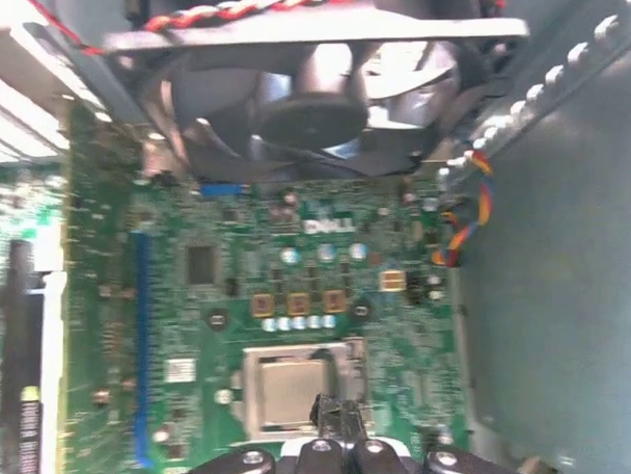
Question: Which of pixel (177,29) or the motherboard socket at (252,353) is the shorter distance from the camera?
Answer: pixel (177,29)

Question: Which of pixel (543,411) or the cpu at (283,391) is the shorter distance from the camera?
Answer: pixel (543,411)

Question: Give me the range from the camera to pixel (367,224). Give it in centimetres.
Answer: about 22.4cm

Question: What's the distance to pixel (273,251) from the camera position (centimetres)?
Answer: about 22.0cm

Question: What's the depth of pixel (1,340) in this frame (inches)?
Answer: about 7.8in

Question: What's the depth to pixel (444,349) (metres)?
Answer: about 0.216m

